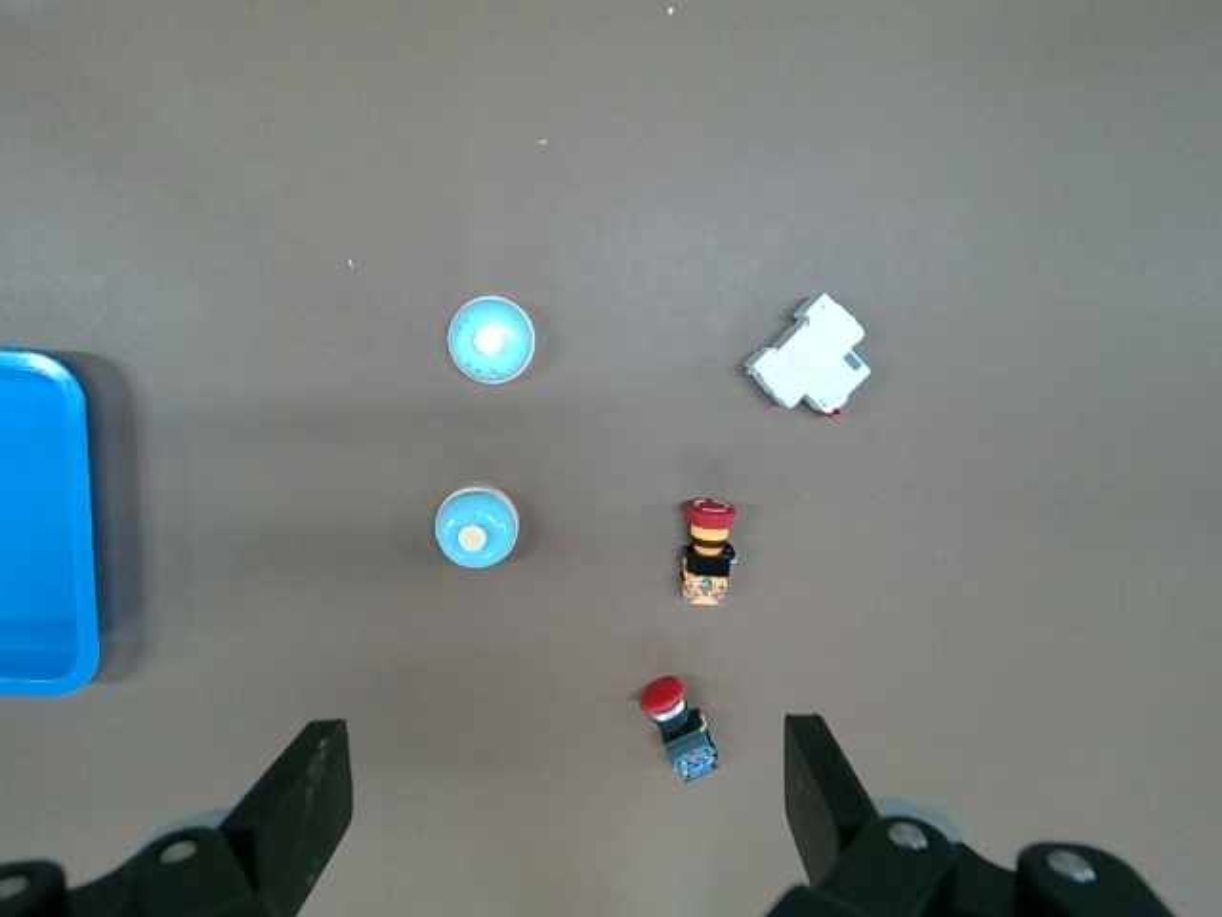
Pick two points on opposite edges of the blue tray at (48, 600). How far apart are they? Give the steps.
Real span ≈ 25.9 cm
Edges: (49, 358), (49, 694)
Apparent span = 694 - 358 = 336 px
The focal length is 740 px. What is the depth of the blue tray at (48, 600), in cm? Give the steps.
Depth = focal length × real span / apparent span = 740 × 25.9 / 336 = 57.0 cm
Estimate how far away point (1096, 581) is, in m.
0.60
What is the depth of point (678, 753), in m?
0.59
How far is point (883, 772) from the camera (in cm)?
62.8
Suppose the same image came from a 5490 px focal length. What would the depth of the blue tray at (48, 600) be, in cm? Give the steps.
Depth = focal length × real span / apparent span = 5490 × 25.9 / 336 = 423.2 cm
